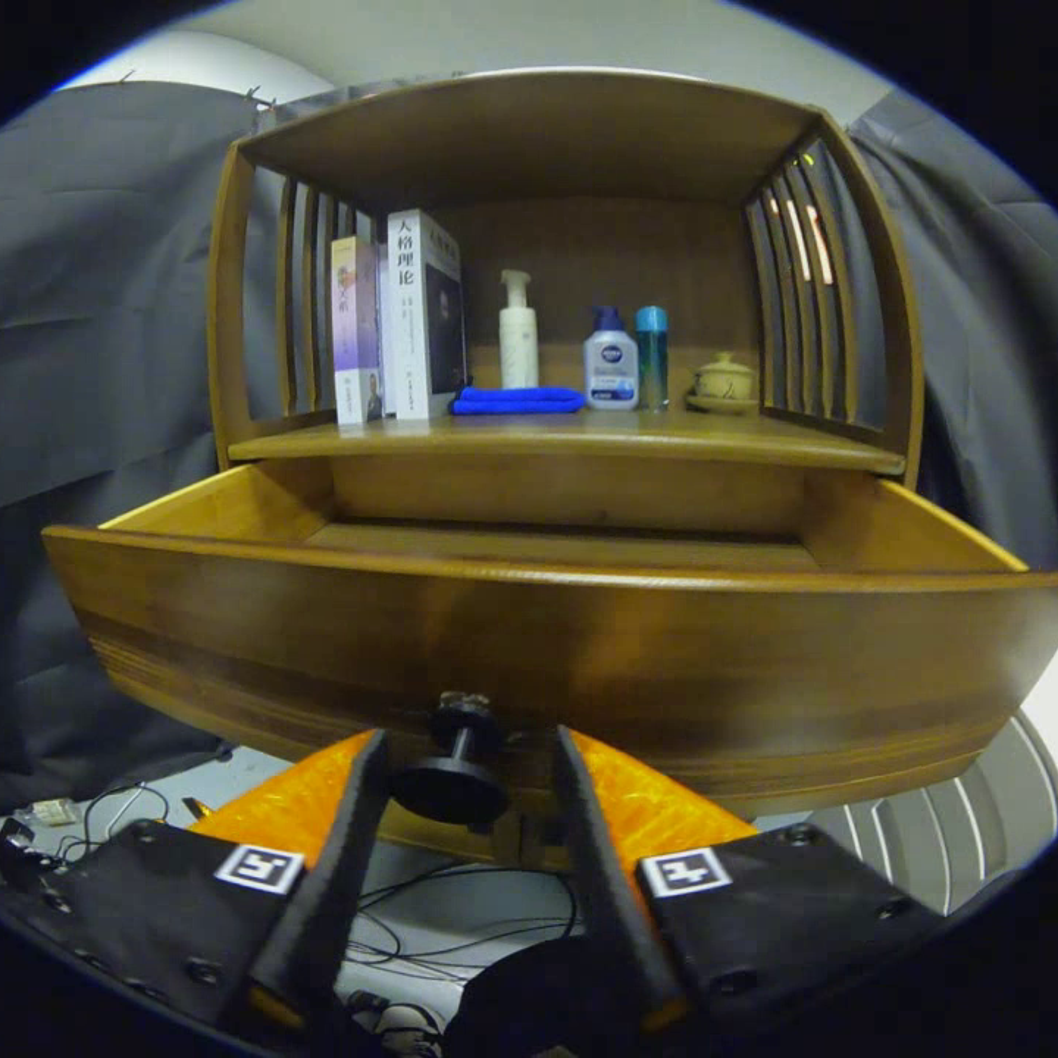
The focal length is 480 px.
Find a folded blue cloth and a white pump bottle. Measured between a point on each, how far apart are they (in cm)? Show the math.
Folded blue cloth: pixel (517, 398), depth ≈ 47.4 cm
White pump bottle: pixel (517, 332), depth ≈ 49.6 cm
Difference across the image ≈ 10.4 cm
Depth difference = 49.6 - 47.4 = 2.2 cm
Distance = sqrt(difference across the image^2 + depth difference^2) = sqrt(10.4^2 + 2.2^2) = 10.6 cm
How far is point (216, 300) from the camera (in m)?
0.31
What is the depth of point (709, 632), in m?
0.13
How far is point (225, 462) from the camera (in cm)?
36.5
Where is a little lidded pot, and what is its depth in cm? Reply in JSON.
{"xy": [723, 384], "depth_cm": 47.1}
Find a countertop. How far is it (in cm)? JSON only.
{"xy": [829, 448], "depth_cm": 26.2}
